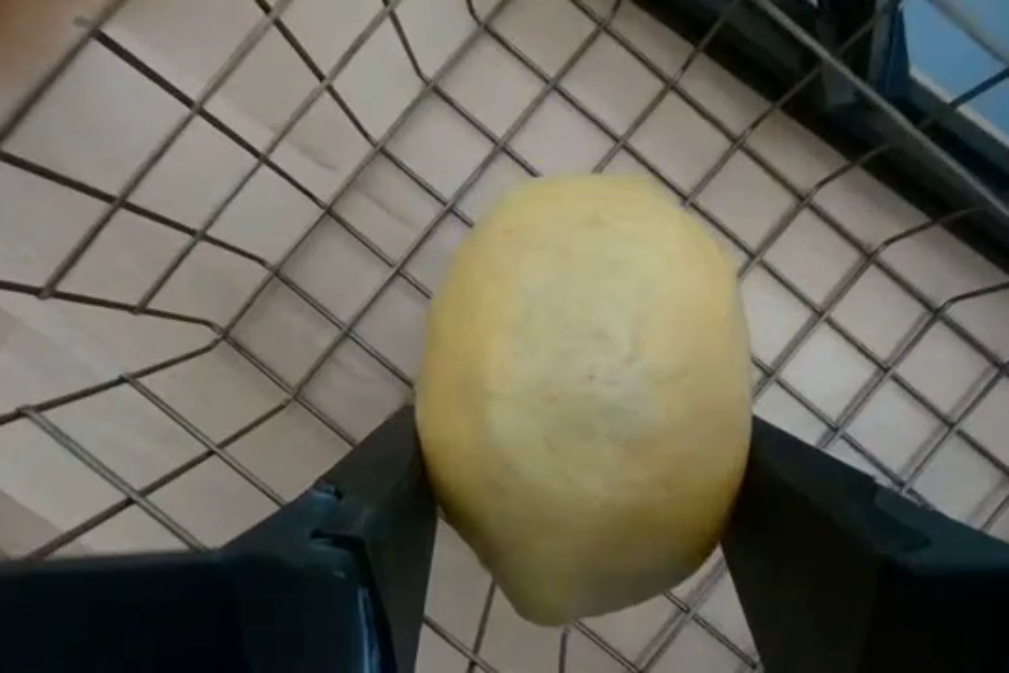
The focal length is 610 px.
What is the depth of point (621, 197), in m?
0.09
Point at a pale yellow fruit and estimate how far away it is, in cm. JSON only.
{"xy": [582, 402], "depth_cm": 7.5}
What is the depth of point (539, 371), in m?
0.08
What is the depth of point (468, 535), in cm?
8.6
